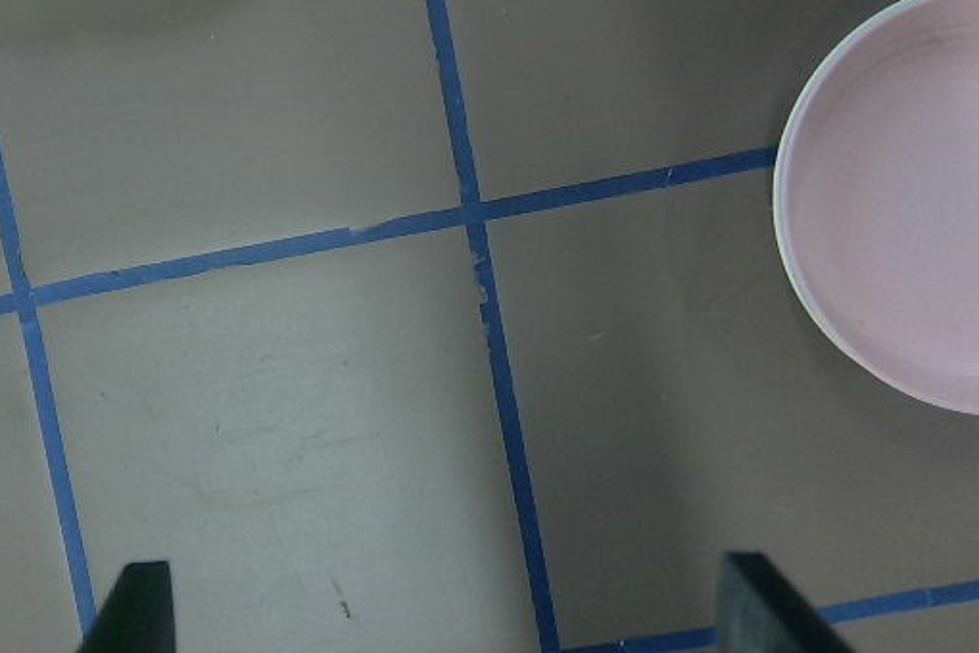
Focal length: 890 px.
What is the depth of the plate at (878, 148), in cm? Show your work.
Real size: about 17.0 cm
Edge pixels: (876, 16), (876, 375)
Apparent size = 375 - 16 = 359 px
Depth = focal length * real size / apparent size = 890 * 17.0 / 359 = 42.1 cm
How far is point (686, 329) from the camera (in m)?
0.457
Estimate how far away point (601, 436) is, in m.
0.462
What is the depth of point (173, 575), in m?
0.477
